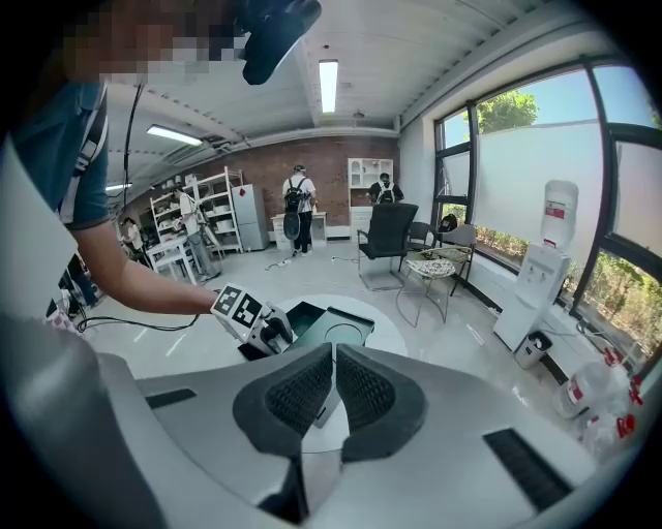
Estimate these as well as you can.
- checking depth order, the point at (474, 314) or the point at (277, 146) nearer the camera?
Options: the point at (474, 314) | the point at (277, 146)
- the point at (474, 314)
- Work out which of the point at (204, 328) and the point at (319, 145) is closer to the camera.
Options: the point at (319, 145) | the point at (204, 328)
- the point at (204, 328)
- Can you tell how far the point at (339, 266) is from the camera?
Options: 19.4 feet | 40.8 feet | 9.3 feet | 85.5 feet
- 9.3 feet
